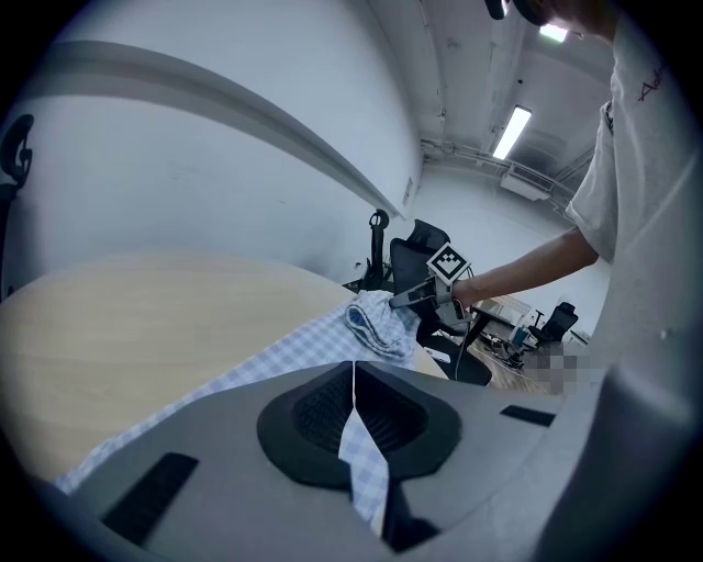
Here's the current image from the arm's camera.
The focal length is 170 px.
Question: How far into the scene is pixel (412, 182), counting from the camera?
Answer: Pixel (412, 182) sits about 311.4 cm away.

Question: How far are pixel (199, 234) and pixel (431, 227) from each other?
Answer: ~136.3 cm

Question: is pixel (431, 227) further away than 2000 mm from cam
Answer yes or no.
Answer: no

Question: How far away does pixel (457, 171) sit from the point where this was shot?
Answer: 310.5 cm from the camera.

